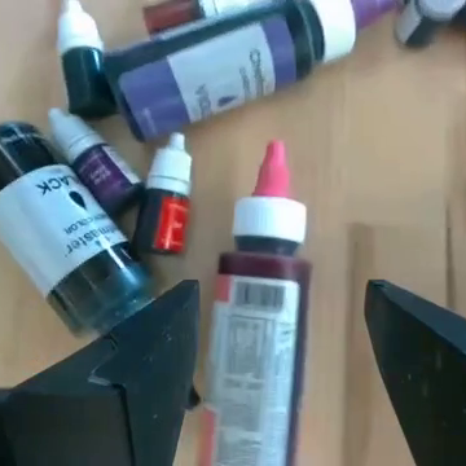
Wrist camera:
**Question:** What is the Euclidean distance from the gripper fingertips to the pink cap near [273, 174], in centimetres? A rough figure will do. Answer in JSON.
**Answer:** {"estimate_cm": 7}

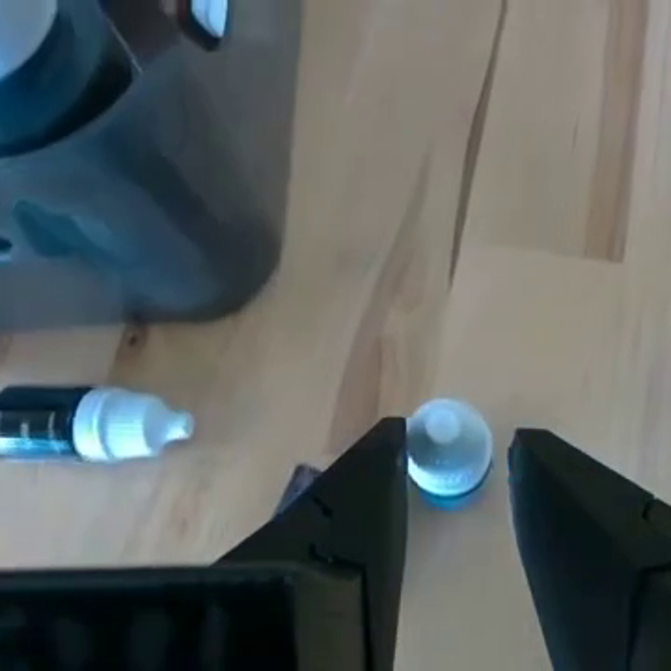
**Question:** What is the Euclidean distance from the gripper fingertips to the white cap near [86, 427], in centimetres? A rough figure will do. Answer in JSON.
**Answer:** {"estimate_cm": 9}

